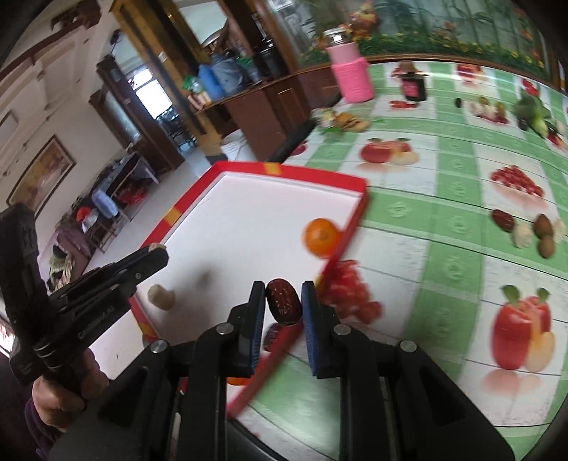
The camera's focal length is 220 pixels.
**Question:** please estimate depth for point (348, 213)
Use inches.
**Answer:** around 8.7 inches

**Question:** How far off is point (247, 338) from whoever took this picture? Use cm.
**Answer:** around 7.3 centimetres

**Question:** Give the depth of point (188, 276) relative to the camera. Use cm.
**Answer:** around 24.6 centimetres

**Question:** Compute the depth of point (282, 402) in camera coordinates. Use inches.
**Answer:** around 5.2 inches

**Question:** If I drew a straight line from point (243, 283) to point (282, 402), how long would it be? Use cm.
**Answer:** around 12.1 centimetres

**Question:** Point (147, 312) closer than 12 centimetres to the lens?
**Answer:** no

